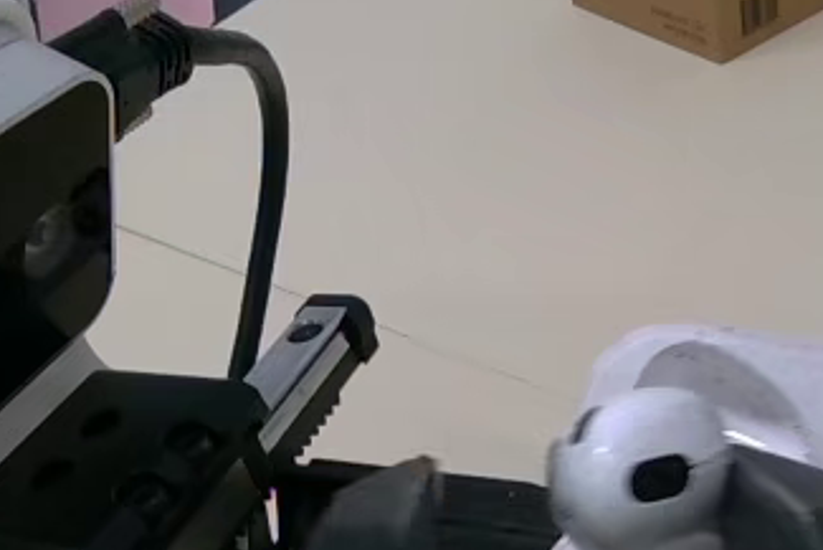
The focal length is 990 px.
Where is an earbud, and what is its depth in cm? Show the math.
Position in the image: (639, 467)
Opposite edges: (551, 482), (716, 520)
Span in pixels = √((716 − 551)² + (520 − 482)²) = 169 px
Actual span ≈ 1.6 cm
Depth = focal length × actual span / span in pixels = 990 × 1.6 / 169 = 9.4 cm
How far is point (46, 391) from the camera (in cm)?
14.4
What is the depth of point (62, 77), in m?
0.115
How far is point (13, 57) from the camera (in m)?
0.112
